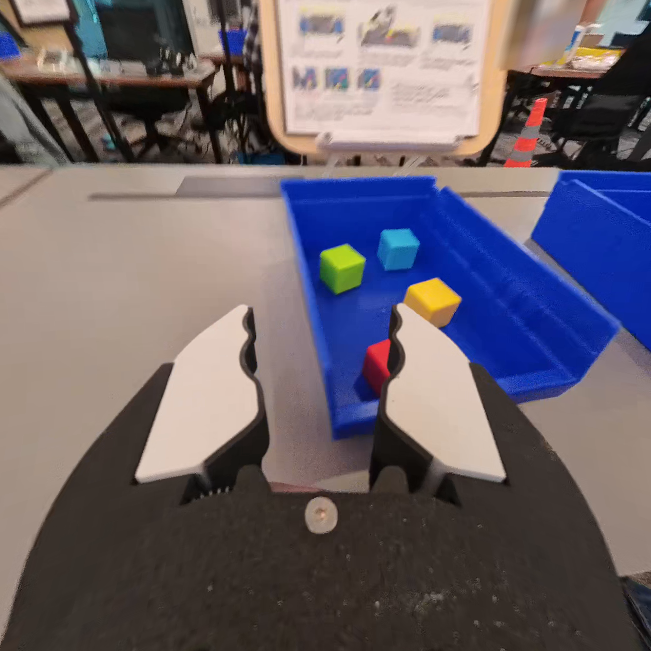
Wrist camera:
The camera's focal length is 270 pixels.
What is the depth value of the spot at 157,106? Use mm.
Approximately 2157 millimetres.
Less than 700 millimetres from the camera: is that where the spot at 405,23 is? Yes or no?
Yes
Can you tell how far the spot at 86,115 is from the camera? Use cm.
Estimated at 333.6 centimetres.
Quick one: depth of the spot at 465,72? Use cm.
Maybe 38.2 centimetres.
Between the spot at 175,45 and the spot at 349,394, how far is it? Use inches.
I'd say 142.3 inches.
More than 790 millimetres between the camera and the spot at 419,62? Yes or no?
No
